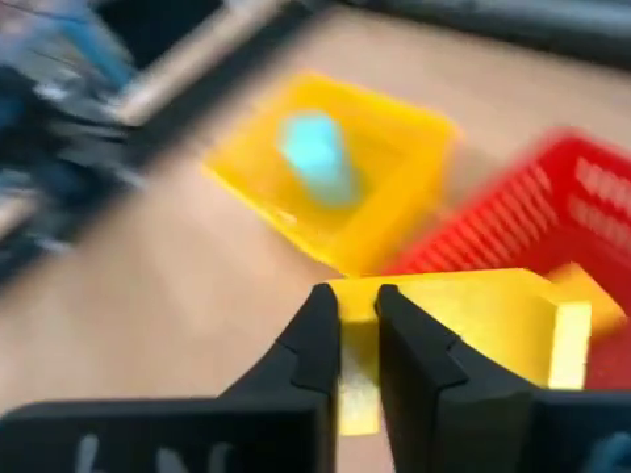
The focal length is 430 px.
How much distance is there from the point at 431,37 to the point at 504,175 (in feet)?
0.783

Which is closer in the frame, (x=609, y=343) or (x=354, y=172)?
(x=609, y=343)

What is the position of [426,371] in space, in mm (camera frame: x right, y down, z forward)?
(17, 20, 64)

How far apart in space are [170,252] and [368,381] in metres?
0.310

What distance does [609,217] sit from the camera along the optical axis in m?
0.213

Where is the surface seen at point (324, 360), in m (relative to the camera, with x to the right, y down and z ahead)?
(0.001, 0.020, 0.067)

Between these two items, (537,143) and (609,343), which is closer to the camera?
(609,343)

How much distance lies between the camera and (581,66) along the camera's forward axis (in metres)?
0.302

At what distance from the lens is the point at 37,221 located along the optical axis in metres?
0.446

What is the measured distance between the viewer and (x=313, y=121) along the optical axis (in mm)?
281

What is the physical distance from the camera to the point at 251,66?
1.588 feet

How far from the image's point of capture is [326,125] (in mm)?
277

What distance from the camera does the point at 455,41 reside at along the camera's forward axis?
375 millimetres

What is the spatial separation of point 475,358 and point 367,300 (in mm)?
32

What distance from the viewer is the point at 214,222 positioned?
1.199 feet

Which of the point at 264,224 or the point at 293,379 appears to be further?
the point at 264,224

